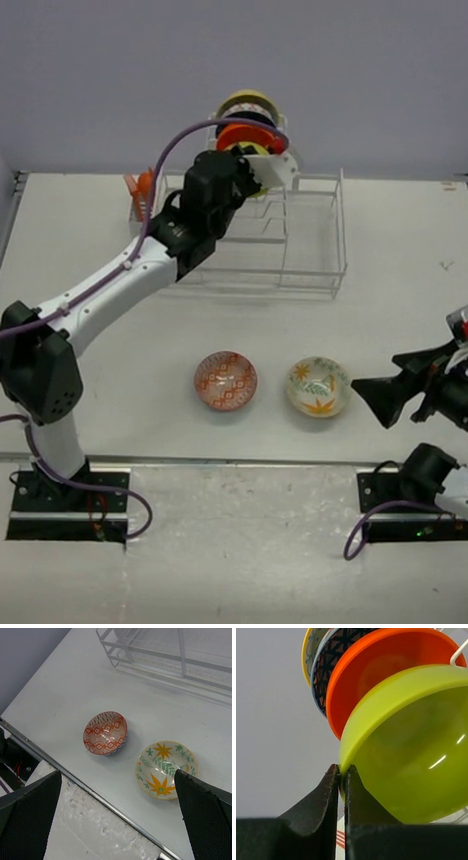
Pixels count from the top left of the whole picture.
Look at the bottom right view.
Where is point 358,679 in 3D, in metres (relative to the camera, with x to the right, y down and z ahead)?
(0.005, -0.049, 0.204)

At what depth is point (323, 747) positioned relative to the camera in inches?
20.48

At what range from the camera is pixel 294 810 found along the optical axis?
8.8 cm

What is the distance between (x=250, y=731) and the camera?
45.7 cm

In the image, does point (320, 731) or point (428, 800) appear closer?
point (428, 800)

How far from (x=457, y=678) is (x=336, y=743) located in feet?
1.333

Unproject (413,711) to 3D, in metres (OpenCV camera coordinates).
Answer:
(0.041, -0.021, 0.179)

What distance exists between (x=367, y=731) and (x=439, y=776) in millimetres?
91

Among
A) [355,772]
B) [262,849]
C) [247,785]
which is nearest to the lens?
[262,849]

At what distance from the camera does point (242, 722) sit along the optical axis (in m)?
0.442

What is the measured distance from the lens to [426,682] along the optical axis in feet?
0.411

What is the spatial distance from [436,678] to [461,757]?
0.272 feet

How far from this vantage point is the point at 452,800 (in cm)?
18.8

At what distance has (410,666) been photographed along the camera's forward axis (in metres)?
0.206

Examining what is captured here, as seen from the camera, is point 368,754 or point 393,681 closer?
point 393,681

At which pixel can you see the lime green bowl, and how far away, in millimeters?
(436,750), 193 millimeters

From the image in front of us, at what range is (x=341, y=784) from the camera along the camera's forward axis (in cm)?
13.7

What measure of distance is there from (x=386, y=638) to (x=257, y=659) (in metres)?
0.265
